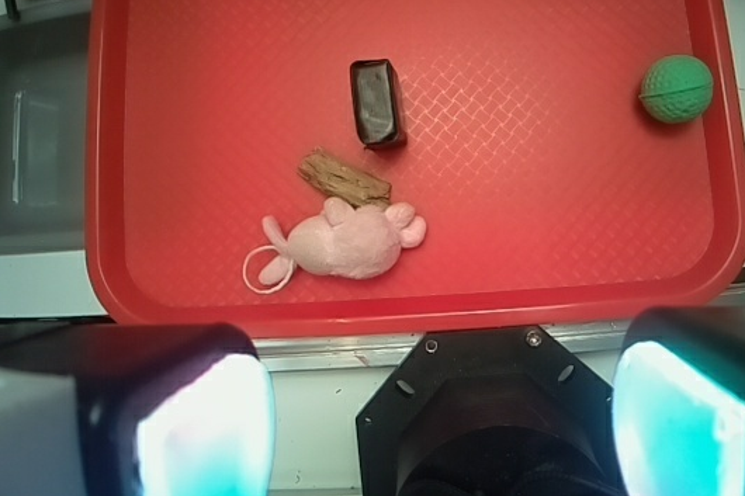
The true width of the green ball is 42mm.
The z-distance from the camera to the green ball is 271mm.
